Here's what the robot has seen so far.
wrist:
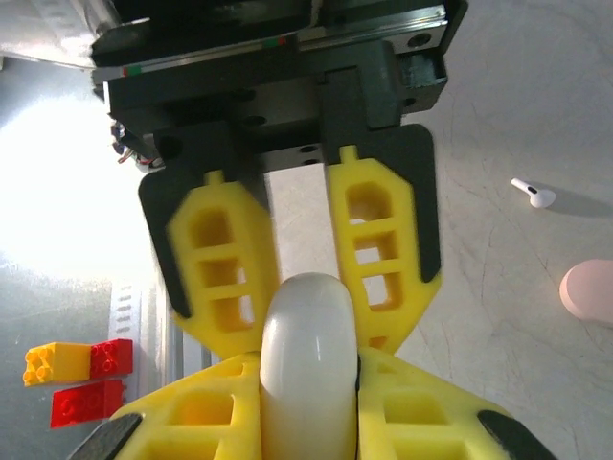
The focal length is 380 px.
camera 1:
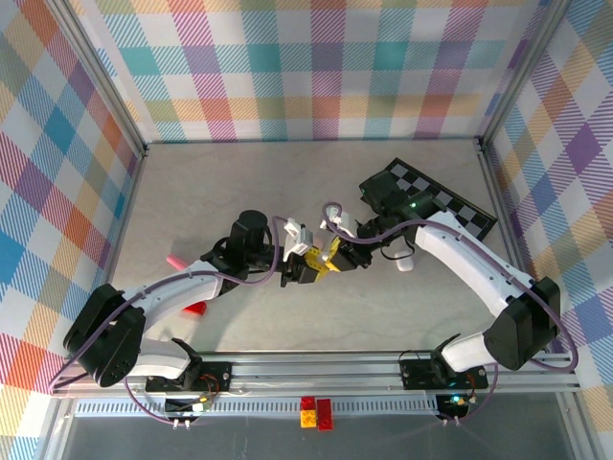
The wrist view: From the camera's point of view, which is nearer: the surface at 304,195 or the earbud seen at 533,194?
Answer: earbud seen at 533,194
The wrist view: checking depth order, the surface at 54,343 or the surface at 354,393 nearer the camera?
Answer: surface at 354,393
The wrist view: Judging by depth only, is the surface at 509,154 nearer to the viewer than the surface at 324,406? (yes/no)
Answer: no
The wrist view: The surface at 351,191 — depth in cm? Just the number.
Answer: 9.1
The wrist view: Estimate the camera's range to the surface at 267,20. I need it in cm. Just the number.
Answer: 8.8
